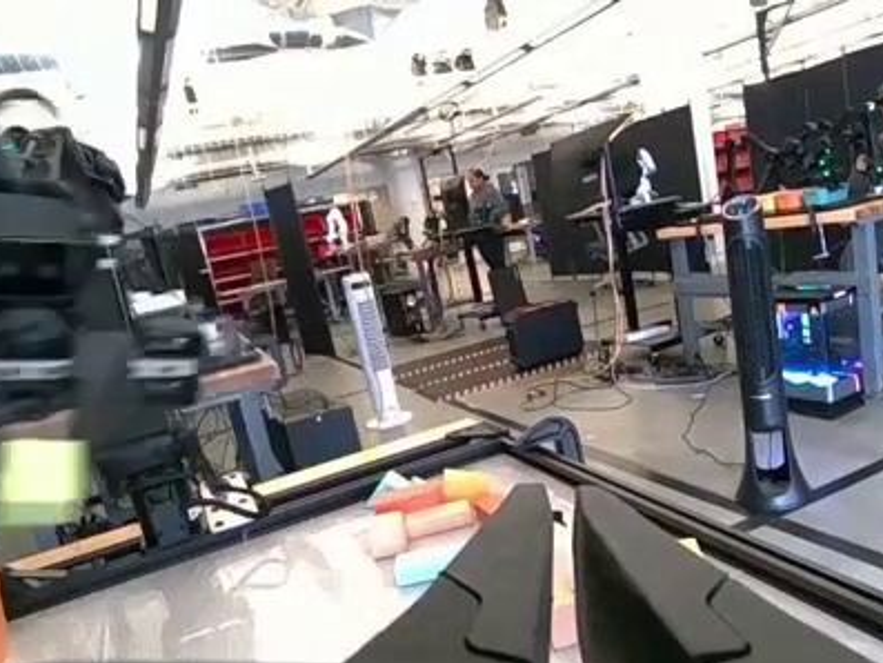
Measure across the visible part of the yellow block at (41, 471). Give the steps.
Real size ≈ 4.0 cm
Edge pixels: (41, 441), (41, 526)
Size in the image = 526 - 441 = 85 px
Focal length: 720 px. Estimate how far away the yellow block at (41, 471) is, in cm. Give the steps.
Distance = focal length · real size / size in the image = 720 · 4.0 / 85 = 33.9 cm
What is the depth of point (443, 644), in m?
0.060
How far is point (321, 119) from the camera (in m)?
5.120
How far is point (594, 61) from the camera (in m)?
5.148
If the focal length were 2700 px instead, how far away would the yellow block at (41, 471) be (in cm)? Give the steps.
Distance = focal length · real size / size in the image = 2700 · 4.0 / 85 = 127.1 cm
